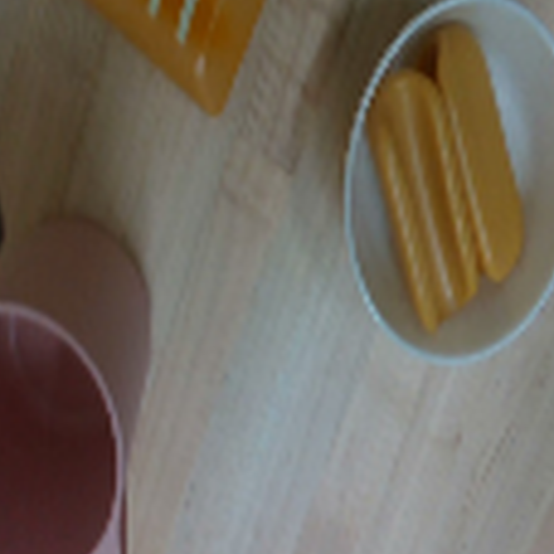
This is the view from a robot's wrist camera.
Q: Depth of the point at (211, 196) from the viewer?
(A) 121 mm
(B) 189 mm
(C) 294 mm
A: C
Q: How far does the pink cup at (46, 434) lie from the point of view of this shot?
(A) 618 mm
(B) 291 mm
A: B
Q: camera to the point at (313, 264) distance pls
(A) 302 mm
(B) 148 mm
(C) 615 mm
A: A
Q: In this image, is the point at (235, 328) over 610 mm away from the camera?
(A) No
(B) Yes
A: A
